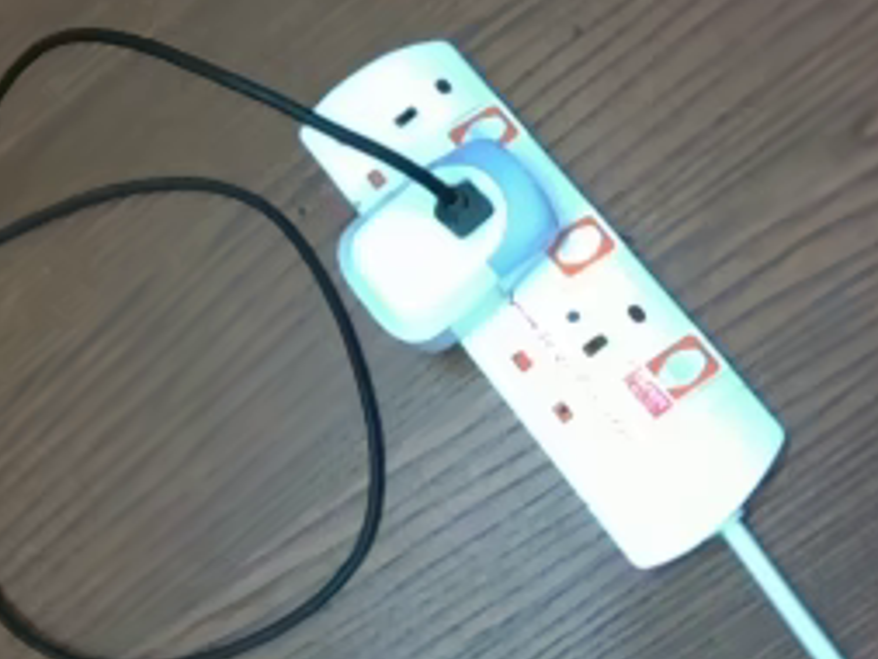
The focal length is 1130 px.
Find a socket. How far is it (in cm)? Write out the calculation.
Location: (619, 383)
Edge pixels: (471, 353), (621, 235)
Apparent size = √((621 - 471)² + (353 - 235)²) = 191 px
Physical size ≈ 6.6 cm
Depth = focal length · physical size / apparent size = 1130 · 6.6 / 191 = 39.0 cm
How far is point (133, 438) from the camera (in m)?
0.46
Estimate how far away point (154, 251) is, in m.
0.47
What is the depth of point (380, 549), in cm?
42.1
